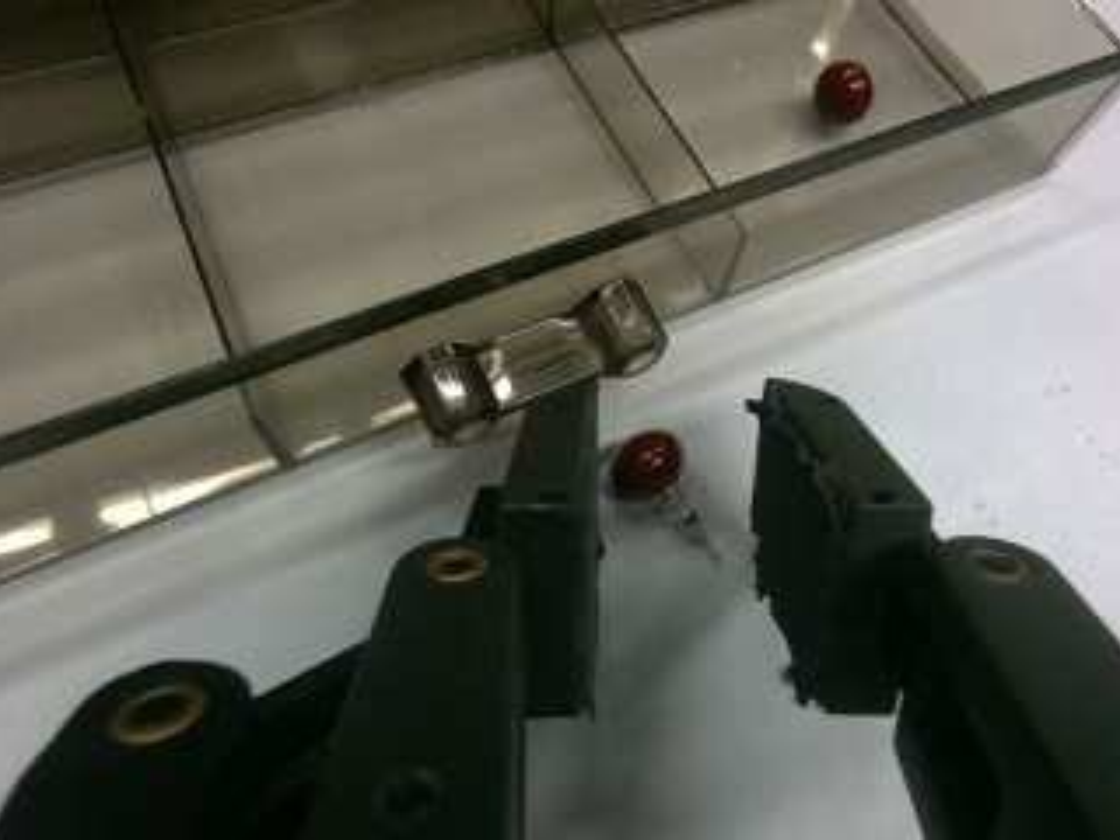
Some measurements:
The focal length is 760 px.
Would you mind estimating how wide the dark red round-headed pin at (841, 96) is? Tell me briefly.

I'd estimate 0.4 in.

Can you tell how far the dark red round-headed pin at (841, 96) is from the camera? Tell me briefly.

Its depth is about 5.7 in.

